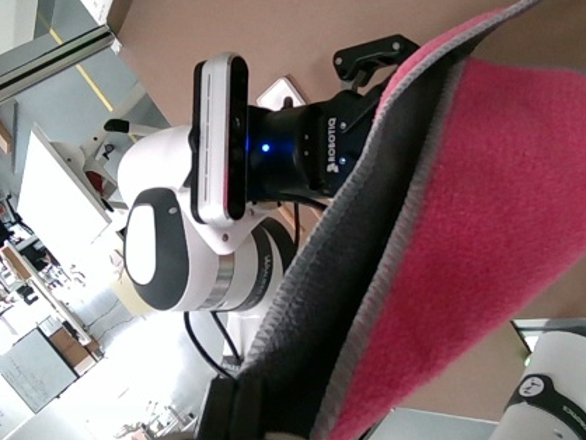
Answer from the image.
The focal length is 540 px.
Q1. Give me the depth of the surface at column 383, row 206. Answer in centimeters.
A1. 19.3 cm.

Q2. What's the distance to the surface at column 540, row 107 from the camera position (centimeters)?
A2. 21.6 cm.

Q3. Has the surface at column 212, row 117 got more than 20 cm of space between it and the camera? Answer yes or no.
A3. Yes.

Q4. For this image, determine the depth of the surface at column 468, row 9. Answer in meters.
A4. 0.658 m.

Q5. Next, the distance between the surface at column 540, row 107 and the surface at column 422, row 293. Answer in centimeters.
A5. 9.3 cm.

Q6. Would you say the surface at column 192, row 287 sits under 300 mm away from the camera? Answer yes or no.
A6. No.

